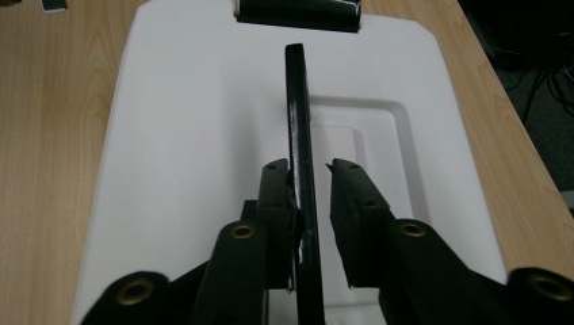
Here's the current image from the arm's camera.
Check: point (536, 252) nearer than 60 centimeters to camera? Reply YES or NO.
YES
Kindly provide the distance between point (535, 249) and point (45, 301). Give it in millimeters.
445 millimeters
